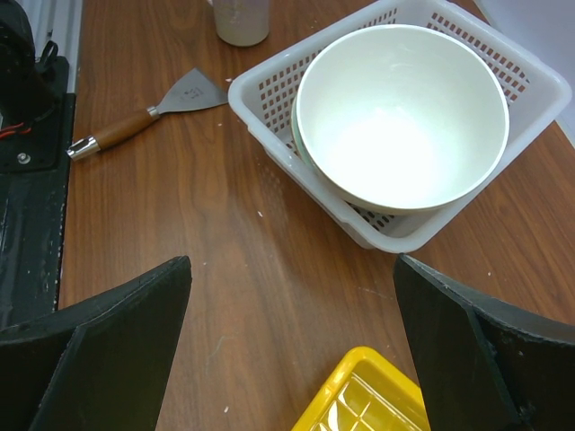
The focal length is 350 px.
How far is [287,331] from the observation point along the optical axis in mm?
372

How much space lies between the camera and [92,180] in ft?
1.435

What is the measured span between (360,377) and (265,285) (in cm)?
13.6

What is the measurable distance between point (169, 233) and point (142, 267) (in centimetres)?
4.8

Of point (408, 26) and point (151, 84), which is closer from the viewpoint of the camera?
point (408, 26)

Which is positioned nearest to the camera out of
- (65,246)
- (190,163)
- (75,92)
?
(65,246)

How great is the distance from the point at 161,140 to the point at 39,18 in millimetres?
328

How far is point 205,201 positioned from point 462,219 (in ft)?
1.063

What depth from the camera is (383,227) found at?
0.427 metres

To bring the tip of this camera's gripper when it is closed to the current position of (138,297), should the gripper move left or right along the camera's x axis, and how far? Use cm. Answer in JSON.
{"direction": "left", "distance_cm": 4.3}

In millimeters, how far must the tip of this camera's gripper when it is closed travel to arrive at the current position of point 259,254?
263

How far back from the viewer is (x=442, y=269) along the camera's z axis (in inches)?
16.33

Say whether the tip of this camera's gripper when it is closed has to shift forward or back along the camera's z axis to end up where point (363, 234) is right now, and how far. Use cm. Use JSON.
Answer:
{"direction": "forward", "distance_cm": 16.4}

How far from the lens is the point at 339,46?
329 millimetres

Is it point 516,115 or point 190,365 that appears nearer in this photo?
point 190,365

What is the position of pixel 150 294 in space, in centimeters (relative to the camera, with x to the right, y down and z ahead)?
(-4.4, 2.3, 10.7)

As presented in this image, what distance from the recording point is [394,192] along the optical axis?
13.01 inches

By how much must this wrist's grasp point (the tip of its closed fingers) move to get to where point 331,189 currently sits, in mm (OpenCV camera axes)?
(34, -46, 162)

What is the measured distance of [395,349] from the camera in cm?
37.1

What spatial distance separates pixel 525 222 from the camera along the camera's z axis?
452mm

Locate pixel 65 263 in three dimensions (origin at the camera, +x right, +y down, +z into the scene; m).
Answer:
(-0.255, 0.047, 0.388)

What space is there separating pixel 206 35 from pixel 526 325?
62.3 cm

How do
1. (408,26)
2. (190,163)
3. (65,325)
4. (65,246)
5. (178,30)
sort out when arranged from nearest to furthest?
1. (65,325)
2. (408,26)
3. (65,246)
4. (190,163)
5. (178,30)

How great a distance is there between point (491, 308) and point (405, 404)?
276mm

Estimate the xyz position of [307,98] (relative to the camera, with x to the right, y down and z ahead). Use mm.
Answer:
(12, -112, 321)

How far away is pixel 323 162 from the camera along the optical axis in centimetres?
33.9

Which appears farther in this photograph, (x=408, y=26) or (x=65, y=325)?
(x=408, y=26)
